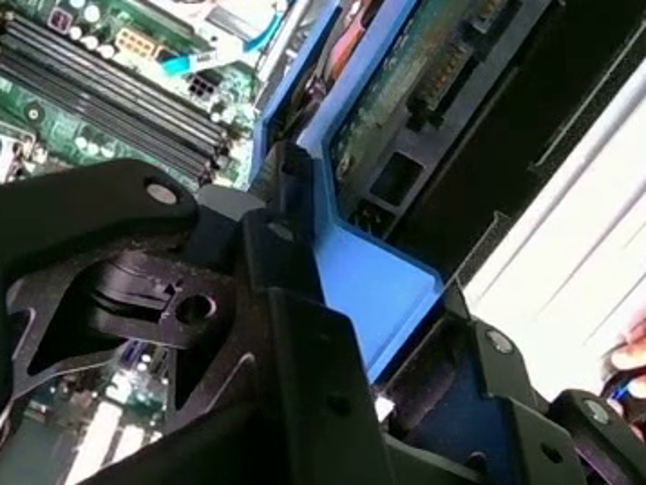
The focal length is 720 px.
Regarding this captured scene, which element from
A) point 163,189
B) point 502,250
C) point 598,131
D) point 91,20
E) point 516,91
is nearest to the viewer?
point 163,189

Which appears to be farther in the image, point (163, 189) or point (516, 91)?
point (516, 91)

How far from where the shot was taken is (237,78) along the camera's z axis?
39.2 centimetres

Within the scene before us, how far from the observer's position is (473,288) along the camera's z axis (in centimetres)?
47.0

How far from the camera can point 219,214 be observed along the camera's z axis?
11.9 centimetres

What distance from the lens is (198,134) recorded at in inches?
15.78

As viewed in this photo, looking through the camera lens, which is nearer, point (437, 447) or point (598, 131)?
point (437, 447)

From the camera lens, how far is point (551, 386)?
498 mm

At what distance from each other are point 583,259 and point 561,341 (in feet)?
0.20

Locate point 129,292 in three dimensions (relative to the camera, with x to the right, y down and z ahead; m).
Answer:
(-0.029, 0.007, 0.106)

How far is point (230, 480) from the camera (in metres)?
0.07

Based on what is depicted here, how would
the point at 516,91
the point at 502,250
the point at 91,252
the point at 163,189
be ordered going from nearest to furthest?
the point at 91,252
the point at 163,189
the point at 516,91
the point at 502,250

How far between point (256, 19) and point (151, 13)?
0.06 meters

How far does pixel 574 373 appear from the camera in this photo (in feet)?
1.62

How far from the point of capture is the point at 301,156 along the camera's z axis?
0.513 ft

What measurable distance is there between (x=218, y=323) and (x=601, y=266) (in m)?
0.40

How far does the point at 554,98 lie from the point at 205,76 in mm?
286

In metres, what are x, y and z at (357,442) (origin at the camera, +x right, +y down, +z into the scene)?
(0.004, 0.022, 0.078)

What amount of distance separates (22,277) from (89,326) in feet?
0.07

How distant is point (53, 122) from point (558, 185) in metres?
0.30

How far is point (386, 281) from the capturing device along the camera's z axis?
135 mm

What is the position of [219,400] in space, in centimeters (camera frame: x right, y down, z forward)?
(-1.4, 2.2, 9.9)

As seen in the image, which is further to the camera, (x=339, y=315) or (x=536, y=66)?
(x=536, y=66)
